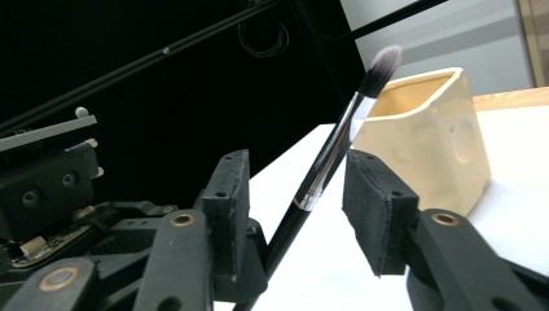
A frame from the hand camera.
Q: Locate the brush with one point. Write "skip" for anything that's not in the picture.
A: x=337, y=149
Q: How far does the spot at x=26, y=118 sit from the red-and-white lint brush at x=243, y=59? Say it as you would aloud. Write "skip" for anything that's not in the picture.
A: skip
